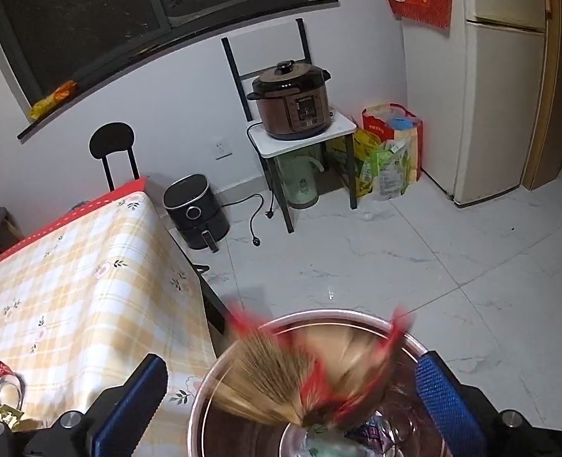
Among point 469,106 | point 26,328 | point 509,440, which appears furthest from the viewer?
point 469,106

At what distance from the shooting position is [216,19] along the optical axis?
1162mm

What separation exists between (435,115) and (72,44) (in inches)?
66.58

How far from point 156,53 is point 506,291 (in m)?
1.711

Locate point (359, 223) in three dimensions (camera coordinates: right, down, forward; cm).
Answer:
(35.1, -2.5, 136.8)

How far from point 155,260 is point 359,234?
102.8 centimetres

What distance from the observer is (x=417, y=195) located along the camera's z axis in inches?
55.48

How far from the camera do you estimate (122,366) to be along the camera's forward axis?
0.261 meters

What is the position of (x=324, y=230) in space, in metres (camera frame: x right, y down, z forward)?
(0.197, 0.009, 1.384)

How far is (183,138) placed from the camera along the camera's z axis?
1397 millimetres

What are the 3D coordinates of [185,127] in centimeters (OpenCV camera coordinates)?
(-44.6, -48.3, 136.3)

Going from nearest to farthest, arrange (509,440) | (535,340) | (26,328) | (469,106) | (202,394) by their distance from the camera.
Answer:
1. (509,440)
2. (202,394)
3. (26,328)
4. (535,340)
5. (469,106)

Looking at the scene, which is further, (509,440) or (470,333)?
(470,333)

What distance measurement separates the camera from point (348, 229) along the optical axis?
1355 mm

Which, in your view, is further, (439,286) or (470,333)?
(439,286)

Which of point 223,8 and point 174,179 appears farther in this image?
point 174,179

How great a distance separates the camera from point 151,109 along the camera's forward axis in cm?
124.9

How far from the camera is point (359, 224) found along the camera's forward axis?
1361mm

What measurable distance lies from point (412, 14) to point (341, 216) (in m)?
0.996

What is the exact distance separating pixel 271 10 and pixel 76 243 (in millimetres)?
1202

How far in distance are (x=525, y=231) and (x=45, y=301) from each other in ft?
5.521

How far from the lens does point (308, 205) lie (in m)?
1.513

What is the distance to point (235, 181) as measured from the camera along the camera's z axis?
1.635m
